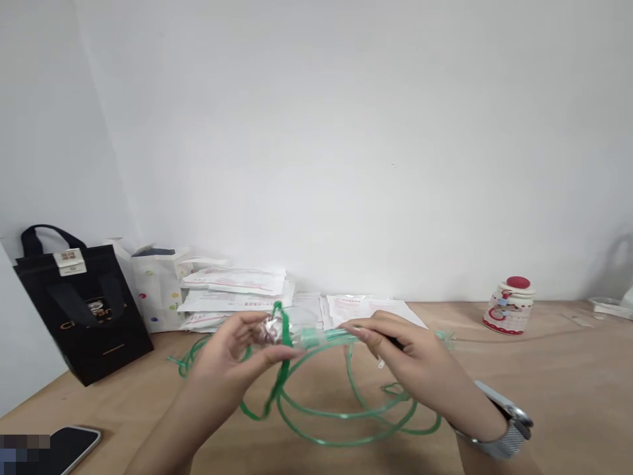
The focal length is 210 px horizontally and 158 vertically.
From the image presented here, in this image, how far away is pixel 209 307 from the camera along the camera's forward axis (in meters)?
0.46

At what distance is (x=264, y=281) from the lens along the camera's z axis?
1.716 feet

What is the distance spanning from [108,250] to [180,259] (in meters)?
0.14

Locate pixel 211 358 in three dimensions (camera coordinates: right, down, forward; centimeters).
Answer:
(-8.5, 13.0, 16.3)

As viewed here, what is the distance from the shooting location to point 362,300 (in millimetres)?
643

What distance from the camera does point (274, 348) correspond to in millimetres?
169

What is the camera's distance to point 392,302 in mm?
649

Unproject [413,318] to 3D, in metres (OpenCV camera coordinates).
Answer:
(0.263, 0.292, 0.580)

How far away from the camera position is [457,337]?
1.714 feet

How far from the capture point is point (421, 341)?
175 millimetres

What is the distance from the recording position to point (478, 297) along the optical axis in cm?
68.6

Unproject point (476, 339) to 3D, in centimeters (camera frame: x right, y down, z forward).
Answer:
(38.2, 32.4, 51.6)

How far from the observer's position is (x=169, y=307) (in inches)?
19.09
